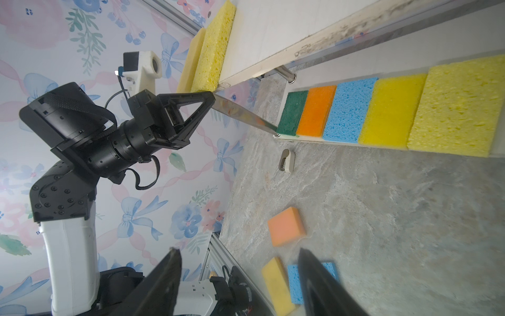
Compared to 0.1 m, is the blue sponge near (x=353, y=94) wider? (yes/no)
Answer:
no
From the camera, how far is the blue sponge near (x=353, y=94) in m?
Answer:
The blue sponge near (x=353, y=94) sits 0.364 m from the camera.
